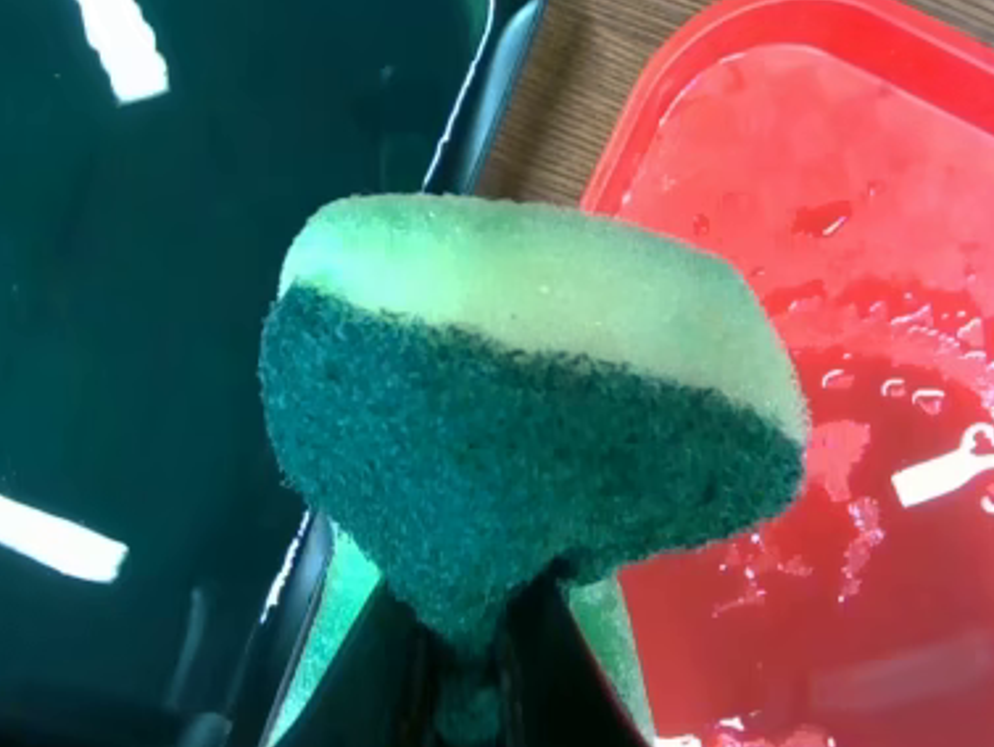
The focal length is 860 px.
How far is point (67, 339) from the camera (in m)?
0.227
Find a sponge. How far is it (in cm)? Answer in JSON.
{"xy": [536, 418], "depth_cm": 7.3}
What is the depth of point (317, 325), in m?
0.076
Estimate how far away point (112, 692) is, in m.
0.248
